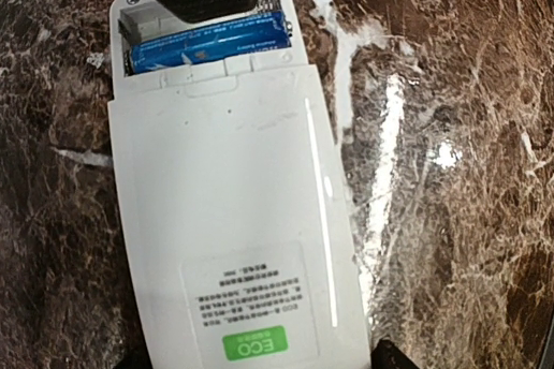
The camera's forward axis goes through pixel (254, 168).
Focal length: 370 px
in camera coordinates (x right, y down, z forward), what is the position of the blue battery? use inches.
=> (-0.5, -1.3, 3.6)
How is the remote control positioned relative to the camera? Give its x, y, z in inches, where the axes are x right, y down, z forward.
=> (-0.2, 0.6, 3.3)
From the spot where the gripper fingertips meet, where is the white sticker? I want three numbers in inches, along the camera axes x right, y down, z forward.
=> (-0.1, -0.8, -0.4)
